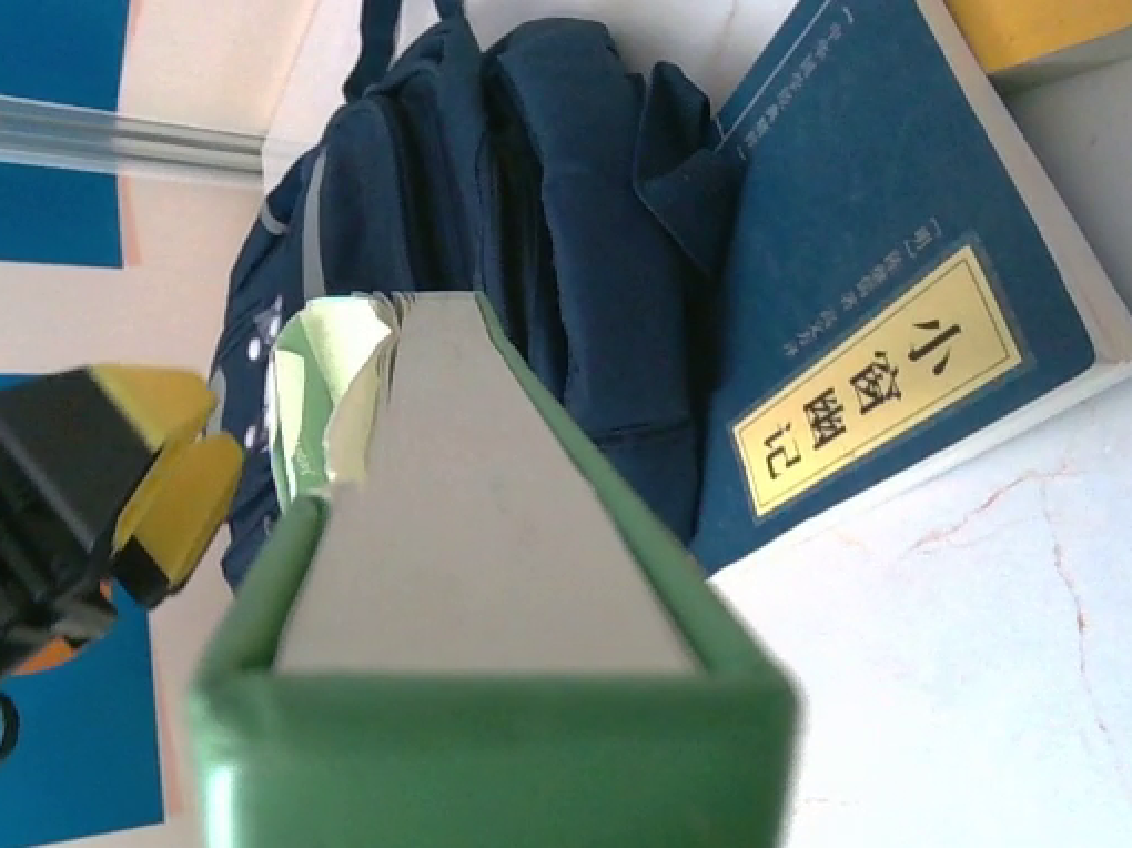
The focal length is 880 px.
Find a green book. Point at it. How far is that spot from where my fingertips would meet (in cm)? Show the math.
Where the fingertips would meet: pixel (481, 844), depth ≈ 9.4 cm
Green book: pixel (496, 742), depth ≈ 4.0 cm
Ahead = object depth − fingertip depth = 4.0 − 9.4 = -5.4 cm
Right of the fingertips ≈ 0.0 cm
Down from the fingertips ≈ -2.4 cm
Distance = √(ahead² + right² + down²) = √((-5.4)² + 0.0² + (-2.4)²) = 5.9 cm
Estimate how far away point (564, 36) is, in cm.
29.5
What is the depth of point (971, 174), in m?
0.186
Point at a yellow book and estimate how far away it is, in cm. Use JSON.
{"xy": [1022, 38], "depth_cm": 18.5}
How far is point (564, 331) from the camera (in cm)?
27.6
